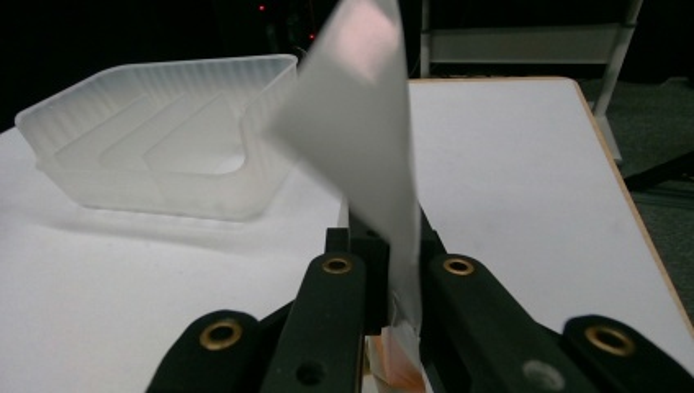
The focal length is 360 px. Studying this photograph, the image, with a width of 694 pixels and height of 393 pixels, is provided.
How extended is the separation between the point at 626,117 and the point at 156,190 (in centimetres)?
188.3

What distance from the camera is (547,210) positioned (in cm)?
25.9

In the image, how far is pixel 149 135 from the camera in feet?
1.090

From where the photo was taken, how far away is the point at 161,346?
0.216 meters

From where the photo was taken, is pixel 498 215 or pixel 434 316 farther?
pixel 498 215

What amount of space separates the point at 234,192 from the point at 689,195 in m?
1.441

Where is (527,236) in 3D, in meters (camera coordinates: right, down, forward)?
(0.124, 0.028, 0.243)

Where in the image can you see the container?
(164, 123)

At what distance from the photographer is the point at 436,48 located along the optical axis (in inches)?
63.01

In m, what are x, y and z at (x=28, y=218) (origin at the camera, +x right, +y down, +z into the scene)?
(-0.311, 0.022, 0.346)

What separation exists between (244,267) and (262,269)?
0.56 inches

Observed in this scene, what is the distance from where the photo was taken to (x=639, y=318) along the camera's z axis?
18.9cm

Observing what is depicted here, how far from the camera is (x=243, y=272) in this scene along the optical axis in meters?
0.253

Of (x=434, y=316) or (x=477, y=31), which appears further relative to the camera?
(x=477, y=31)

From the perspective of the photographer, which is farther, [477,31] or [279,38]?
[279,38]

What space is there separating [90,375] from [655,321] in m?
0.317

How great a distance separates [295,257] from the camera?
0.257m

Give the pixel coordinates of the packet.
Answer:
[360, 123]

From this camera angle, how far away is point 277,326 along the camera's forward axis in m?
0.067
